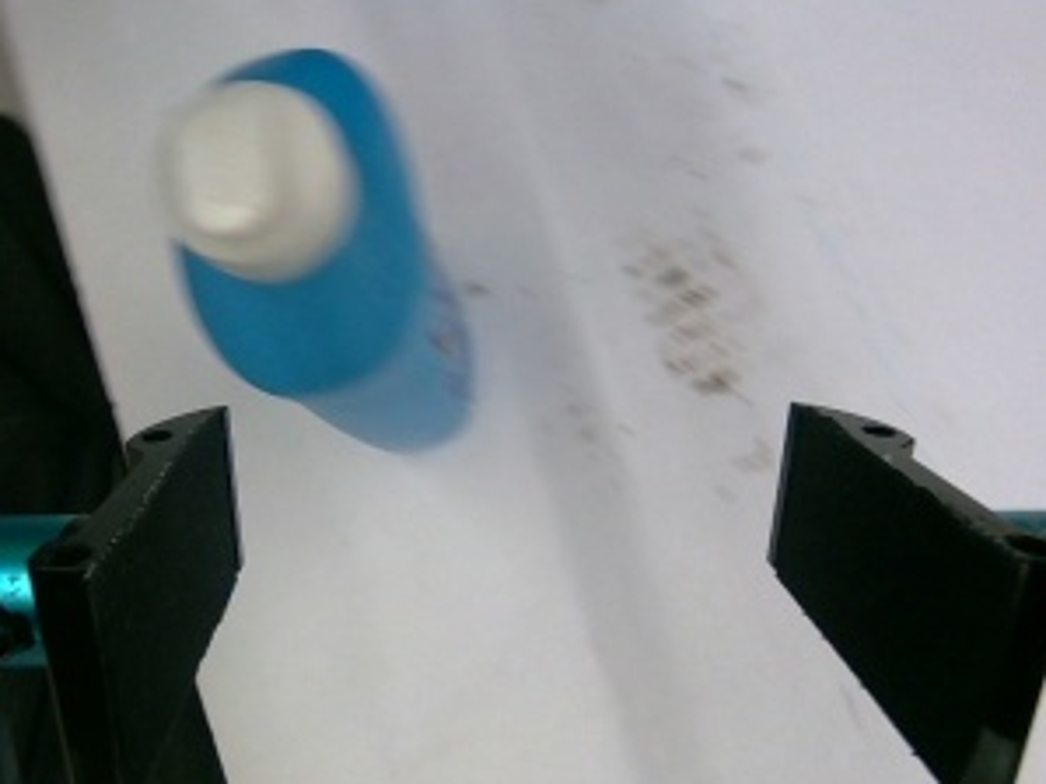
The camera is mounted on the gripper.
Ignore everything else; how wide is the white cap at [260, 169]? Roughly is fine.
3 cm
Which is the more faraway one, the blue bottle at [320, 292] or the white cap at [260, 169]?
the blue bottle
